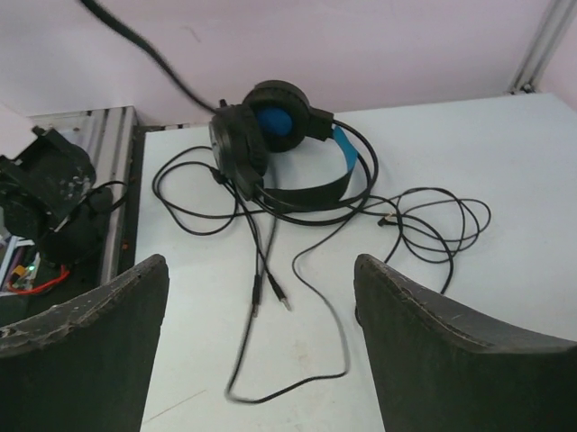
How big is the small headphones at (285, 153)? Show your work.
True span ≈ 16.9 cm
Edges: (240, 104), (332, 204)
Apparent span = √((332 - 240)² + (204 - 104)²) = 136 px
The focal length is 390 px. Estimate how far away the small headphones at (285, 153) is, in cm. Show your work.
Depth = focal length · true span / apparent span = 390 · 16.9 / 136 = 48.5 cm
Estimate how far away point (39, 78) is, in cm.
61.4
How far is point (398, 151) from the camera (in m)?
0.572
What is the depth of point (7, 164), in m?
0.325
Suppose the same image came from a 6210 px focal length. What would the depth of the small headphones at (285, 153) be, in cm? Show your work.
Depth = focal length · true span / apparent span = 6210 · 16.9 / 136 = 771.7 cm
